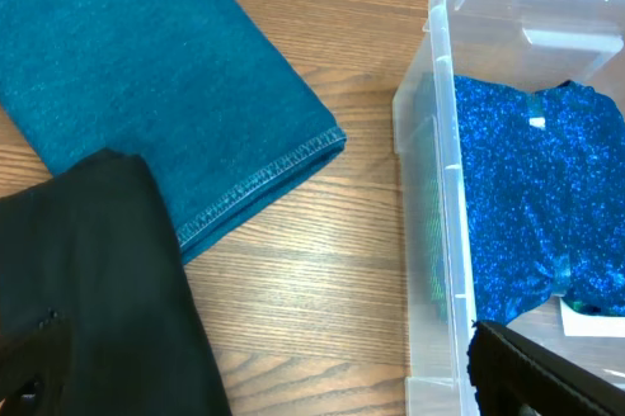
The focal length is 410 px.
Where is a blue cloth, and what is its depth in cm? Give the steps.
Pixel: (128, 65)
Endpoints: (53, 172), (243, 11)
Size in pixels = √((243 − 53)² + (172 − 11)²) = 249 px
Real size ≈ 22.0 cm
Depth = focal length × real size ÷ size in pixels = 410 × 22.0 ÷ 249 = 36.2 cm
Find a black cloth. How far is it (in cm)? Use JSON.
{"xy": [80, 232], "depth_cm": 29.0}
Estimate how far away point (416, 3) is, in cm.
46.5
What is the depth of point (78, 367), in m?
0.289
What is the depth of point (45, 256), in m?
0.296
